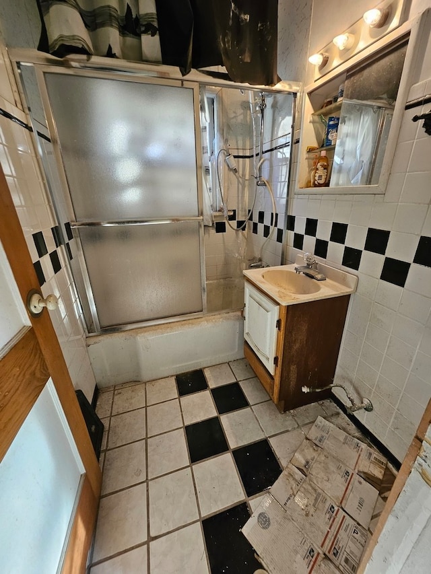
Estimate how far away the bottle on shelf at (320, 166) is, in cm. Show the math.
Endpoints: (323, 150), (317, 187)
Actual span ≈ 23.0 cm
Span in the image = √((323 − 317)² + (187 − 150)²) = 37 px
Focal length ≈ 230 px
Distance from the camera = focal length × actual span / span in the image = 230 × 23.0 / 37 = 143.0 cm
